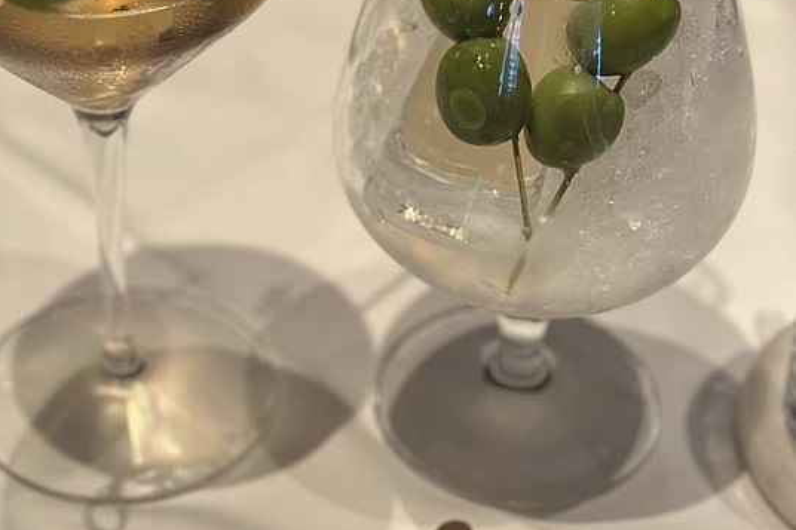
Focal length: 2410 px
measured distance the glass base at (131, 413) to the martini glass at (95, 57) = 125 mm
the glass base at (131, 413) distance to camera = 654 mm
